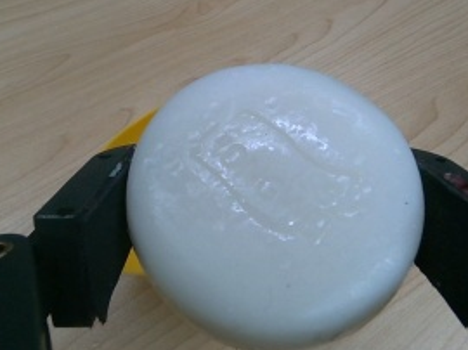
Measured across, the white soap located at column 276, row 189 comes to two inches.
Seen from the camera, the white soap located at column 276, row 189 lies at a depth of three inches.
